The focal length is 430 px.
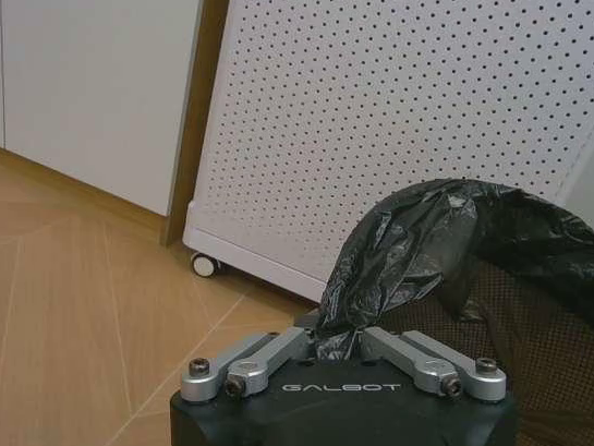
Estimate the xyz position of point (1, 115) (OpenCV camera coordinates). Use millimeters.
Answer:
(-608, -222, 889)

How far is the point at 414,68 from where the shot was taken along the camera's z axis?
569 millimetres

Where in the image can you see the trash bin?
[549, 294]

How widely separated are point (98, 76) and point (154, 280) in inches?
15.01

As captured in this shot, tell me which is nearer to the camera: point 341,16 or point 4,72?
point 341,16

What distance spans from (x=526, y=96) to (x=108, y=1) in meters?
0.667

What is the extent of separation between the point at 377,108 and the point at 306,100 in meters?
0.106

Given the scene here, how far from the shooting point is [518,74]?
531mm

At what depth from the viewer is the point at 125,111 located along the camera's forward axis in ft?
2.569

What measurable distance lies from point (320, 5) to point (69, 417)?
610 millimetres

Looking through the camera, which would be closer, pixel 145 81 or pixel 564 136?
pixel 564 136

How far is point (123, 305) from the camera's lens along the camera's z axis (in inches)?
27.46

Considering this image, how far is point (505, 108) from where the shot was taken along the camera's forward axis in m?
0.549

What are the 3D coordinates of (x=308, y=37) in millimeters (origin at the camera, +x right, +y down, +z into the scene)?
(17, -261, 603)

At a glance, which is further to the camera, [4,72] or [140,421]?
[4,72]

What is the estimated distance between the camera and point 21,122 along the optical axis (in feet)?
2.889

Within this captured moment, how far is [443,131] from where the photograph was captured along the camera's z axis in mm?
583

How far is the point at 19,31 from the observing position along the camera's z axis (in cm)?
80.2
